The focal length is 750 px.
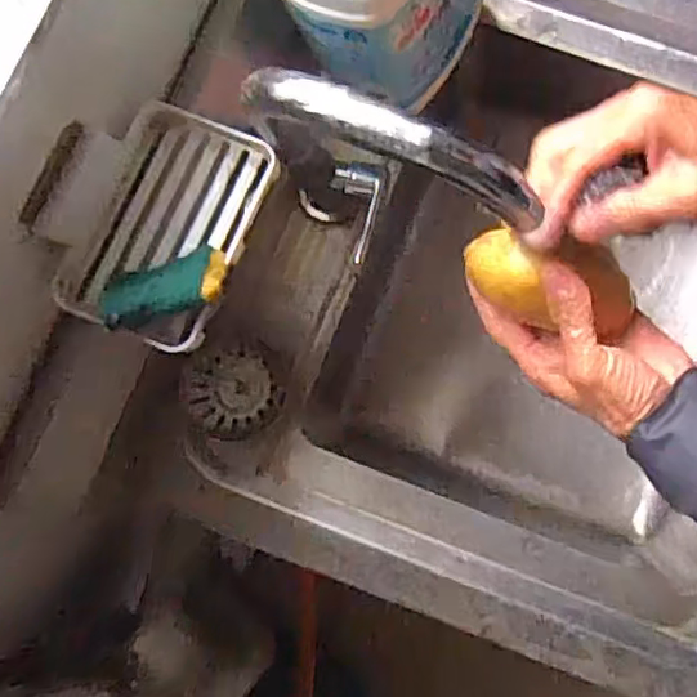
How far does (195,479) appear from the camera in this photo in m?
0.577

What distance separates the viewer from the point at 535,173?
0.391m

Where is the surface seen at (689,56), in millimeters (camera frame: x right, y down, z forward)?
(265, -226, 528)

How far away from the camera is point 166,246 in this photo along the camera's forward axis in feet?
1.447

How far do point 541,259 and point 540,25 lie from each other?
25.3cm

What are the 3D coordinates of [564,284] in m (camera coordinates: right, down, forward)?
(0.121, -0.036, 0.406)

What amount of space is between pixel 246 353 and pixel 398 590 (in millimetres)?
196

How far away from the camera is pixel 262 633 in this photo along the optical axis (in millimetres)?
689

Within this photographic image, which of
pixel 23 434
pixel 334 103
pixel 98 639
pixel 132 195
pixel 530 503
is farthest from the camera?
pixel 98 639

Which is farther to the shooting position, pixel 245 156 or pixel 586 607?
pixel 586 607

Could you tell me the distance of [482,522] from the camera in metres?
0.546

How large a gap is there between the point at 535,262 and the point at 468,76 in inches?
14.45

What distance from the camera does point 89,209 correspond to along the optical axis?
16.61 inches

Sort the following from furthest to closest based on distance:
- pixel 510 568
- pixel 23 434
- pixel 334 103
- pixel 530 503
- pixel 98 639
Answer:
pixel 98 639 → pixel 530 503 → pixel 510 568 → pixel 23 434 → pixel 334 103

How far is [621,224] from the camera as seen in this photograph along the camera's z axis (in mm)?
380

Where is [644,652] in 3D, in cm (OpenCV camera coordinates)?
(20.2, 20.3, 51.5)

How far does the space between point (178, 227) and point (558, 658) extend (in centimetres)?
37.3

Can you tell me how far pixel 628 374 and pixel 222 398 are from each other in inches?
11.38

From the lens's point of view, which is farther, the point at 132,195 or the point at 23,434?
the point at 23,434

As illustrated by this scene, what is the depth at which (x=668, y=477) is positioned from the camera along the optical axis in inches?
15.80

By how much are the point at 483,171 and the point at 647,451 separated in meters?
0.190

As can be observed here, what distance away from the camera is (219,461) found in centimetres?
57.5
